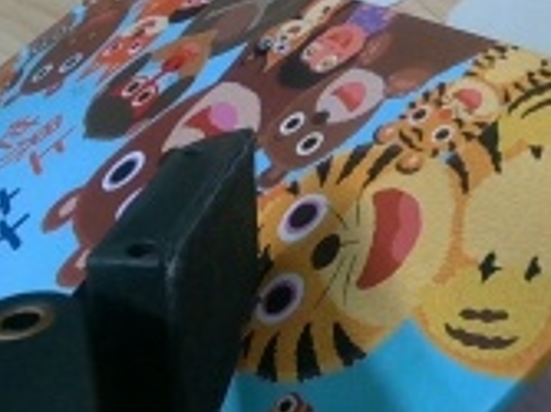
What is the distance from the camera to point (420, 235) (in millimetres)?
93

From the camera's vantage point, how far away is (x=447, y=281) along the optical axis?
0.282 ft

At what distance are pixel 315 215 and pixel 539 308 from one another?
0.154 feet

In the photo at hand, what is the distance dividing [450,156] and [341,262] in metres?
0.022

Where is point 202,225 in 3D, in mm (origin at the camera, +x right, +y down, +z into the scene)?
(-8, 2, 81)

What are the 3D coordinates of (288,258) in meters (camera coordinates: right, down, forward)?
(0.002, 0.008, 0.111)

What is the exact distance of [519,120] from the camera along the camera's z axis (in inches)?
3.87

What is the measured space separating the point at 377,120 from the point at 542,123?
4.0cm

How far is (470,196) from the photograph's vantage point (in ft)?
0.304

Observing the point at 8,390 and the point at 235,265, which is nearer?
the point at 8,390

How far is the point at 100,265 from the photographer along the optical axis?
0.239 ft

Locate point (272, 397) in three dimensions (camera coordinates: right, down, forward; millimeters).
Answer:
(0, 24, 92)

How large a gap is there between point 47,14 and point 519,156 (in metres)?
0.274

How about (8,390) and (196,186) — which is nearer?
(8,390)

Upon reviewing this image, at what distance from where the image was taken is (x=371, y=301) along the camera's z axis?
0.301 ft

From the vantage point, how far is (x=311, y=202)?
4.75 inches

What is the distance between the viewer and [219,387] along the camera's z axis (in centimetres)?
8.9

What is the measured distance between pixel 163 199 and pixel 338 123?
6.3cm

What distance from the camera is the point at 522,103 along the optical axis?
0.102 m
